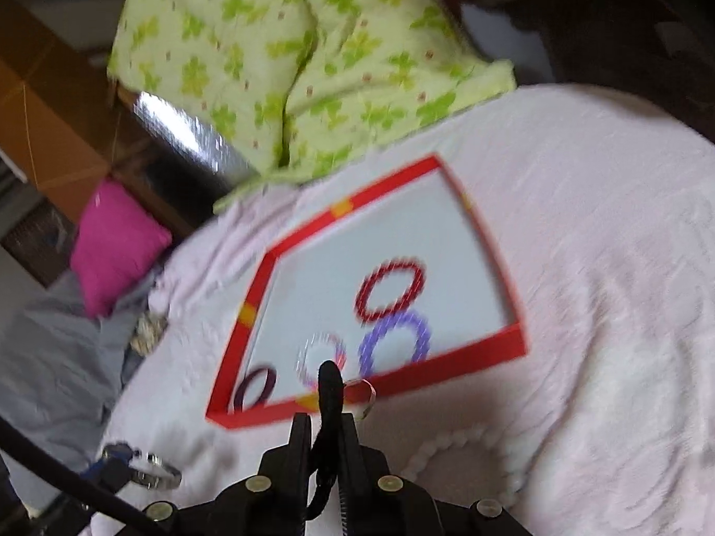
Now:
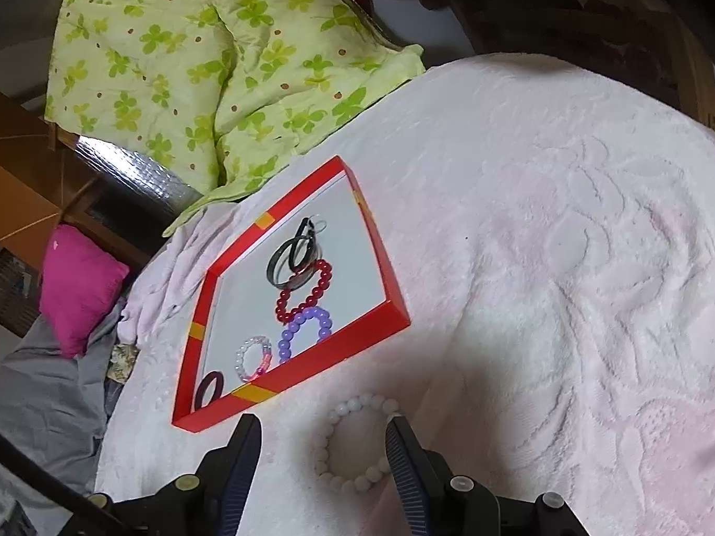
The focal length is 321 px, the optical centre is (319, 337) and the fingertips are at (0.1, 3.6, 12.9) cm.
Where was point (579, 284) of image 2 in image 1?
[697, 342]
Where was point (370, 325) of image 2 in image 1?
[492, 345]
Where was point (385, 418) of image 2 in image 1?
[500, 460]
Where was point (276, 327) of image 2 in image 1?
[354, 326]
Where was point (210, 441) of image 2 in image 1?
[250, 441]
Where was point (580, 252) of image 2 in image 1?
[694, 309]
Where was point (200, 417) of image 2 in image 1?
[240, 413]
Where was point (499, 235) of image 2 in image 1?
[617, 273]
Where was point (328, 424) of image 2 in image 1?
[421, 455]
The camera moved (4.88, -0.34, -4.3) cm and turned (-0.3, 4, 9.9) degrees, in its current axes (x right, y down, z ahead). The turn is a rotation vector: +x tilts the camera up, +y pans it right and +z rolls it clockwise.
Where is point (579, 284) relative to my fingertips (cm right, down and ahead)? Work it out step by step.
Match in image 1: (697, 342)
Lens distortion: too large to triangulate
Depth by eye ~ 13.3 cm
Right of the camera ~ 14.5 cm
Down from the camera ~ -3.0 cm
Offset = (right, down, depth) - fingertips = (14.5, -3.0, 13.3) - (0.1, 3.6, 12.9) = (14.4, -6.6, 0.4) cm
Would closing now pinch that exact spot? no
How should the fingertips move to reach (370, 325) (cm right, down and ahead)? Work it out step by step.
Match in image 1: (492, 345)
Lens distortion: too large to triangulate
Depth by eye ~ 20.2 cm
Right of the camera = (x - centre x) * depth / focal length = (370 - 319) * 20.2 / 321 = 3.2 cm
Down from the camera = (y - centre y) * depth / focal length = (325 - 337) * 20.2 / 321 = -0.8 cm
Offset = (right, down, depth) - fingertips = (3.2, -0.8, 20.2) - (0.1, 3.6, 12.9) = (3.1, -4.4, 7.3) cm
Would closing now pinch that exact spot? no
